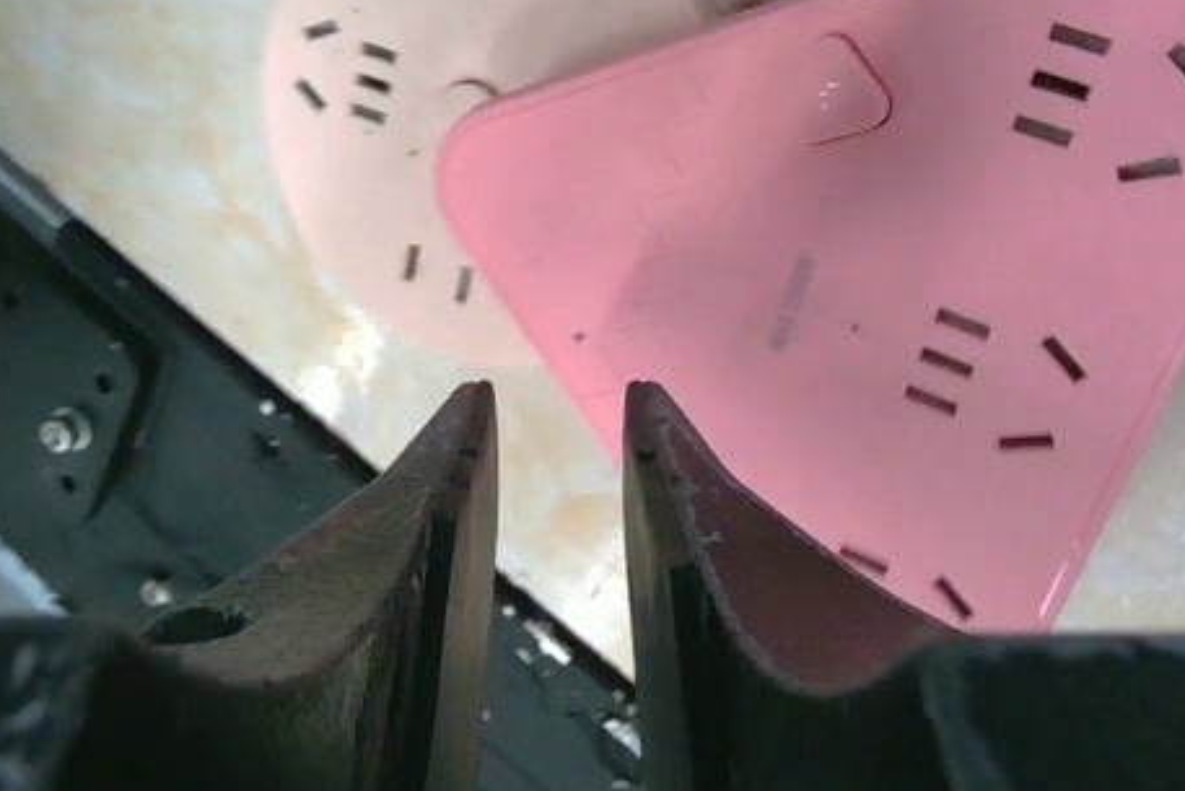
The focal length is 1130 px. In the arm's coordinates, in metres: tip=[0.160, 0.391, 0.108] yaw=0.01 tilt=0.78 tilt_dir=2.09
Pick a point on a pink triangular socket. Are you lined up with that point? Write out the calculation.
Pink triangular socket: at (945, 216)
Spot straight below the gripper: (659, 338)
Gap right in the picture ≈ 0.043 m
Gap up in the picture ≈ 0.024 m
Picture right, in the arm's axes = (cos(yaw), sin(yaw)) = (cos(0.01), sin(0.01)) = (1.000, 0.010)
Picture up, in the arm's axes = (-sin(yaw), cos(yaw)) = (-0.010, 1.000)
Move = gap right · picture right + gap up · picture up = 0.043 · (1.000, 0.010) + 0.024 · (-0.010, 1.000) = (0.043, 0.024) m
Goal = tip + move = (0.160, 0.391) + (0.043, 0.024) = (0.203, 0.415) m
Length of the move = √(0.043² + 0.024²) = 0.049 m
Lined up (within 0.02 m)? 0.049 ≥ 0.02, so no
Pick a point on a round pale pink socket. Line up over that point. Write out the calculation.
Round pale pink socket: at (413, 60)
Spot straight below the gripper: (659, 338)
Gap right in the picture ≈ -0.062 m
Gap up in the picture ≈ 0.042 m
Picture right, in the arm's axes = (cos(yaw), sin(yaw)) = (cos(0.01), sin(0.01)) = (1.000, 0.010)
Picture up, in the arm's axes = (-sin(yaw), cos(yaw)) = (-0.010, 1.000)
Move = gap right · picture right + gap up · picture up = -0.062 · (1.000, 0.010) + 0.042 · (-0.010, 1.000) = (-0.062, 0.041) m
Goal = tip + move = (0.160, 0.391) + (-0.062, 0.041) = (0.098, 0.432) m
Length of the move = √((-0.062)² + 0.041²) = 0.074 m
Lined up before the move (within 0.02 m)? 0.074 ≥ 0.02, so no
